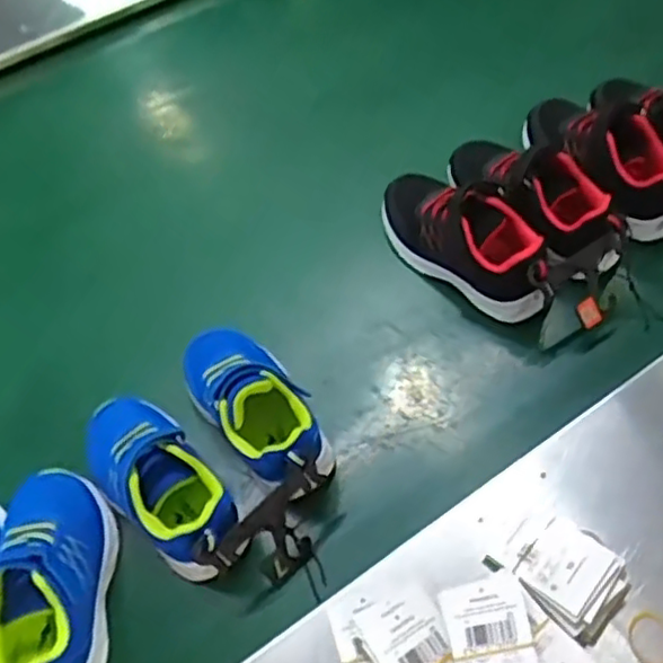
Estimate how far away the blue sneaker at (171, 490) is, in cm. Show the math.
Edges: (95, 410), (219, 574)
Real span across the view ≈ 15.4 cm
Span in pixels = √((219 - 95)² + (574 - 410)²) = 206 px
Focal length ≈ 730 px
Distance from the camera = focal length · real span / span in pixels = 730 · 15.4 / 206 = 54.6 cm
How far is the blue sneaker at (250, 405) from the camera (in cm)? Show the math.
Edges: (196, 336), (326, 480)
Real span across the view ≈ 15.5 cm
Span in pixels = √((326 - 196)² + (480 - 336)²) = 194 px
Distance from the camera = focal length · real span / span in pixels = 730 · 15.5 / 194 = 58.3 cm
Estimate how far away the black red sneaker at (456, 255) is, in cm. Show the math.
Edges: (384, 190), (551, 294)
Real span across the view ≈ 18.0 cm
Span in pixels = √((551 - 384)² + (294 - 190)²) = 197 px
Distance from the camera = focal length · real span / span in pixels = 730 · 18.0 / 197 = 66.7 cm
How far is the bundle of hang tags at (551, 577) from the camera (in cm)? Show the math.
Edges: (498, 522), (614, 613)
Real span across the view ≈ 9.9 cm
Span in pixels = √((614 - 498)² + (613 - 522)²) = 147 px
Distance from the camera = focal length · real span / span in pixels = 730 · 9.9 / 147 = 49.2 cm
